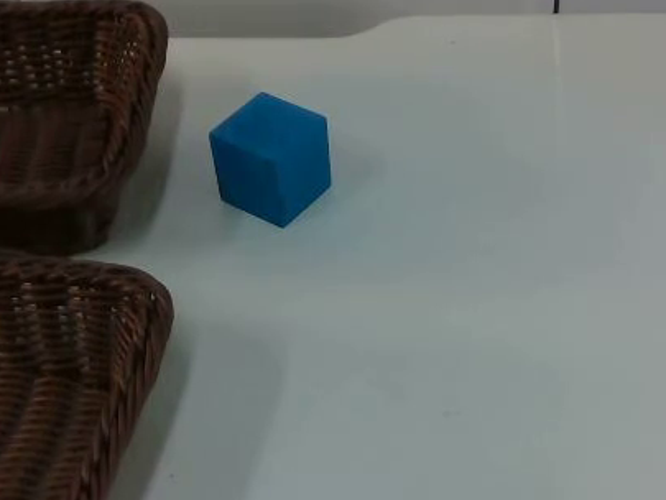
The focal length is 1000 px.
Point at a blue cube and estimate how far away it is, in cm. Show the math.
Location: (272, 158)
Endpoints: (209, 134), (330, 182)
Apparent span = √((330 - 209)² + (182 - 134)²) = 130 px
Actual span ≈ 7.7 cm
Distance from the camera = focal length × actual span / apparent span = 1000 × 7.7 / 130 = 59.2 cm
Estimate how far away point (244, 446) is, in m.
0.484
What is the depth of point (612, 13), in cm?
71.7
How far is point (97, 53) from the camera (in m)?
0.636
